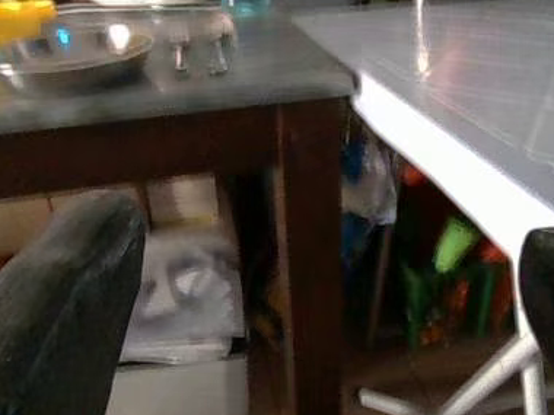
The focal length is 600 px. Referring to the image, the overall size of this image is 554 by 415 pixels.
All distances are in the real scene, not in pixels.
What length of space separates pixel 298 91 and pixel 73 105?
7.77 inches

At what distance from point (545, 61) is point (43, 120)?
1.502ft

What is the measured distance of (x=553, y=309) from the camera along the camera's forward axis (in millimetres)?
90

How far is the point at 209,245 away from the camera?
1.093 m

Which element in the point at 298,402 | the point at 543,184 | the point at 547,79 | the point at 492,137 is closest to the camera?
the point at 543,184

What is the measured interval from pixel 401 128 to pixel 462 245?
60.1 cm

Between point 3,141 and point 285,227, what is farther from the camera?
point 285,227

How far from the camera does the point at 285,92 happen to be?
535mm

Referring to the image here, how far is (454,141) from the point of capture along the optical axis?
1.282ft

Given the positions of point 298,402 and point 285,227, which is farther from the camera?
point 298,402

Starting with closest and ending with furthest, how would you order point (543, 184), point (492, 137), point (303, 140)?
point (543, 184) → point (492, 137) → point (303, 140)

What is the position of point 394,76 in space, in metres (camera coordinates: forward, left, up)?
(0.523, -0.105, 0.118)

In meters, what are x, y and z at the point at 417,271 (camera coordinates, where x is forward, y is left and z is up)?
(1.063, -0.255, -0.115)

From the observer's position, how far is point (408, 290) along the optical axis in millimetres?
1071

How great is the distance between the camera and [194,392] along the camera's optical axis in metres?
0.978

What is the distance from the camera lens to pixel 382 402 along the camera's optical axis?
1023mm

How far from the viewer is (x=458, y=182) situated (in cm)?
39.0

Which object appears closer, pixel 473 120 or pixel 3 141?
pixel 473 120

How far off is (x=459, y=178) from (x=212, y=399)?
0.733m

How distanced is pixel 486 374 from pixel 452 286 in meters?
0.342

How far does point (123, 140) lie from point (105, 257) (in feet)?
1.589

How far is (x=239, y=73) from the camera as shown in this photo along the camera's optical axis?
1.853 ft

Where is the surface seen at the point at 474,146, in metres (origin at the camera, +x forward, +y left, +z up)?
(0.375, -0.127, 0.040)
